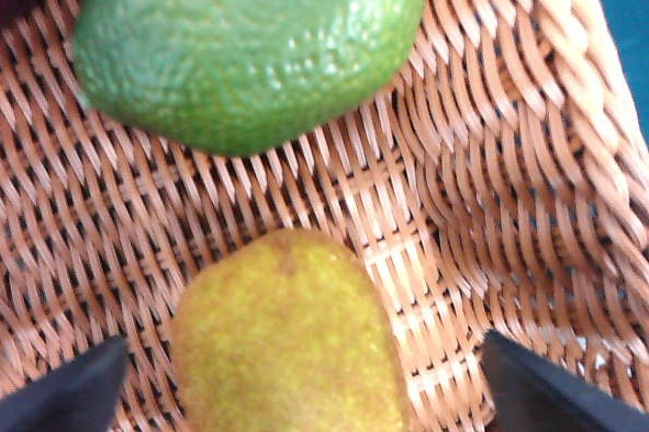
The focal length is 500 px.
Taking the top-left corner as the origin, which would have the minimum y pixel coordinate, the yellow-green fruit located at 292,363 or the green avocado?
Answer:
The green avocado
Rotate this image 180 degrees: would the yellow-green fruit located at 292,363 then appear lower than the green avocado?
Answer:
No
